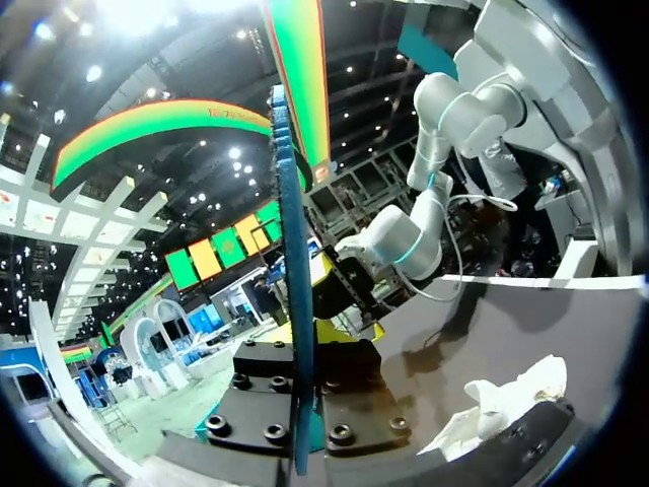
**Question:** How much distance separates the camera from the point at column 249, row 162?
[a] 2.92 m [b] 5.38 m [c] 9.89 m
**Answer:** [b]

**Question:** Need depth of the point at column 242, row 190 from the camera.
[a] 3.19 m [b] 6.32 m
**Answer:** [b]

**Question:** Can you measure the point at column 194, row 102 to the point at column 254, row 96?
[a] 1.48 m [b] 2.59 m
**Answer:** [a]

